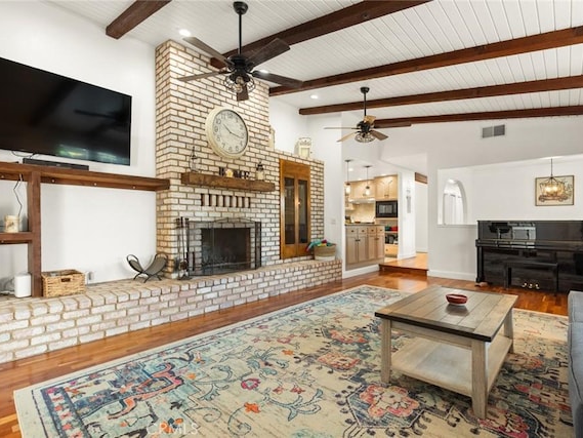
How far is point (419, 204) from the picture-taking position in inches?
447

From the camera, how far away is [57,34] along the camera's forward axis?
10.8 feet

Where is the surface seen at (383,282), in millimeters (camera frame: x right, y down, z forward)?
(1731, 1199, 6025)

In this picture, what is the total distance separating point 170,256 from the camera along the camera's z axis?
3973 mm

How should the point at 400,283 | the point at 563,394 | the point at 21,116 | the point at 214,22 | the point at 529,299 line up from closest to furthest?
the point at 563,394, the point at 21,116, the point at 214,22, the point at 529,299, the point at 400,283

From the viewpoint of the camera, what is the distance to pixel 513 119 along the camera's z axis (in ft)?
19.3

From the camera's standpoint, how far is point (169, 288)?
11.7 ft

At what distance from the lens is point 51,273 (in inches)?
126

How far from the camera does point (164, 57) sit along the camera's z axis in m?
3.99

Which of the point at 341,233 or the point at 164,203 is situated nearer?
the point at 164,203

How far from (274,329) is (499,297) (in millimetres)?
2100

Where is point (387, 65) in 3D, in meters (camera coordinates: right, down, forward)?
(1.27, -2.03, 4.23)

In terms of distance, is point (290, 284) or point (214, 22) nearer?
point (214, 22)

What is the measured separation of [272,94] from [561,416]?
17.1 ft

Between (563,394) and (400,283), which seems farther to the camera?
(400,283)

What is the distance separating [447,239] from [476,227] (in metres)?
0.58

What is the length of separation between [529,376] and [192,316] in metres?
3.25

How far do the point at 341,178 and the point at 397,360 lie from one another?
444cm

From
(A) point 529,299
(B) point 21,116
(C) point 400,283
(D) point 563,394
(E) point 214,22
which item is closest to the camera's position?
(D) point 563,394

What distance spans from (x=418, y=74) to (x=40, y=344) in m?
5.34

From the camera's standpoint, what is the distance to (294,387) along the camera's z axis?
7.15 ft

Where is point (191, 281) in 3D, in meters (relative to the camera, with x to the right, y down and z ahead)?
(-1.25, 0.78, 3.86)

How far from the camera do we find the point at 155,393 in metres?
2.05
